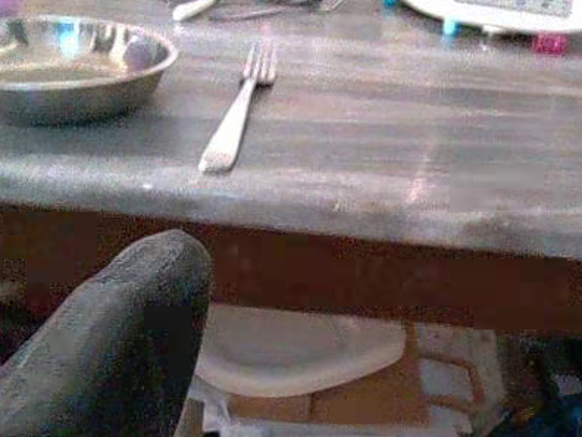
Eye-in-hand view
[INFO] the fork seen at 235,109 camera range: 36.3 cm
[INFO] distance camera to the dish seen at 33,62: 38.1 cm
[INFO] pixel 254,371 distance from lens: 76.3 cm
[INFO] camera-to-pixel 568,239 distance: 27.5 cm
[INFO] the dish seen at 33,62 / pixel 30,155 distance: 10.6 cm
[INFO] pixel 181,164 observed depth: 30.3 cm
[INFO] pixel 501,156 camera range: 34.1 cm
[INFO] spatial distance the fork seen at 235,109 to pixel 181,164: 7.4 cm
